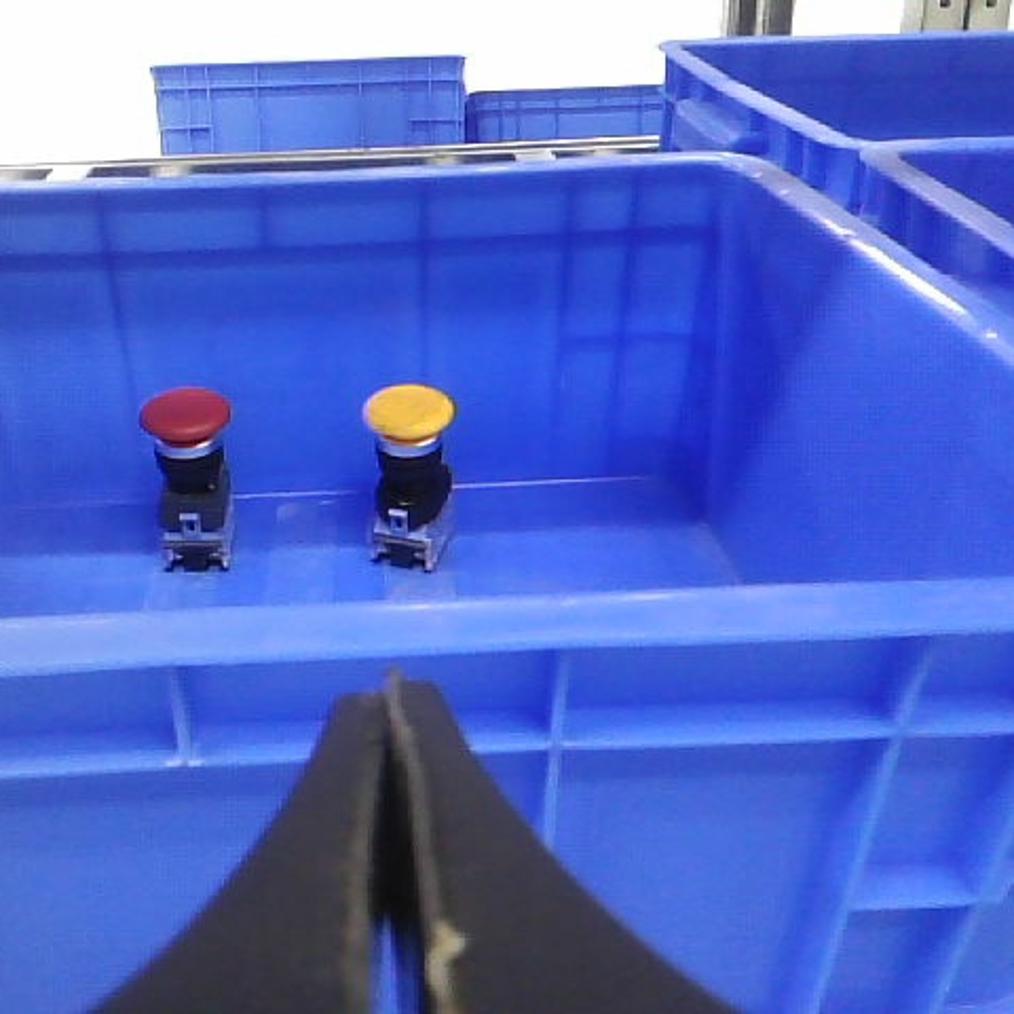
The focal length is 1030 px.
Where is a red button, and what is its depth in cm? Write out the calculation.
Pixel: (184, 417)
Endpoints: (140, 416), (229, 416)
Span in the image = 229 - 140 = 89 px
Real span ~ 3.6 cm
Distance = focal length * real span / span in the image = 1030 * 3.6 / 89 = 41.7 cm
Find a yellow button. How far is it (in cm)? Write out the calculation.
Pixel: (408, 412)
Endpoints: (364, 414), (453, 414)
Span in the image = 453 - 364 = 89 px
Real span ~ 3.6 cm
Distance = focal length * real span / span in the image = 1030 * 3.6 / 89 = 41.7 cm
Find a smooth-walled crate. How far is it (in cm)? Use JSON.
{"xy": [727, 622], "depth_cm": 16.6}
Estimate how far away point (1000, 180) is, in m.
0.447
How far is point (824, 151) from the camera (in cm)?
44.2
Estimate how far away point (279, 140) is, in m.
1.187
